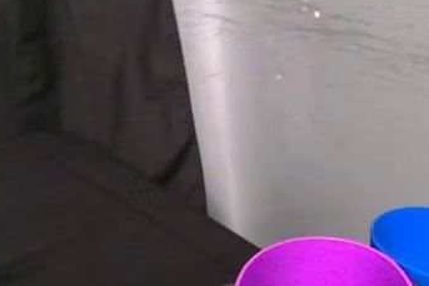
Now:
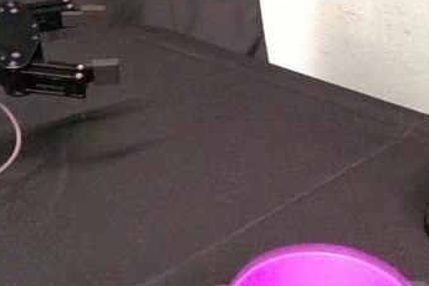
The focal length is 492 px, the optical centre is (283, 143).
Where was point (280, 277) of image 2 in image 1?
moved
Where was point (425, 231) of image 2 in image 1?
out of view
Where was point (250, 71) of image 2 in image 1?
[155, 213]
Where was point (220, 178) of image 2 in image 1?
out of view
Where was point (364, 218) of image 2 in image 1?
out of view
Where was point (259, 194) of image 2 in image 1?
out of view
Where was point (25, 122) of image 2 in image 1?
out of view
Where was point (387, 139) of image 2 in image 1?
out of view
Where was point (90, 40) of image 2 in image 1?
out of view
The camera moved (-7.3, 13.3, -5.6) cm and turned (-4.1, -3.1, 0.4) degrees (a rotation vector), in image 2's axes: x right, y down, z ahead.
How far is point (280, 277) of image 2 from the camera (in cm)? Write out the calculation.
Same point in image 1: it moved, so can't triangulate
Estimated depth: about 16.2 cm
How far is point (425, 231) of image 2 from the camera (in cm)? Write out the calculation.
Same point in image 1: out of view, so can't triangulate
Estimated depth: about 32.1 cm
